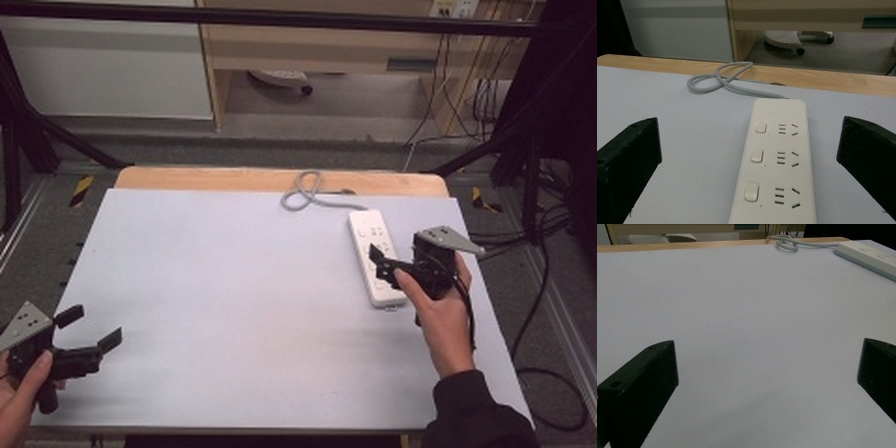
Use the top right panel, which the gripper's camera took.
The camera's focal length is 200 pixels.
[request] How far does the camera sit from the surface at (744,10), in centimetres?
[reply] about 133.4 centimetres
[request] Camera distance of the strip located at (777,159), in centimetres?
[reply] about 21.4 centimetres
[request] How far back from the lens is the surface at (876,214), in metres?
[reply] about 0.196 metres
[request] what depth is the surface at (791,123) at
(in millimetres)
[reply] about 251 millimetres
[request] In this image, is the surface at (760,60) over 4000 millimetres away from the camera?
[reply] no
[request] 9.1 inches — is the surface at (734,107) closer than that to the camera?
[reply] no
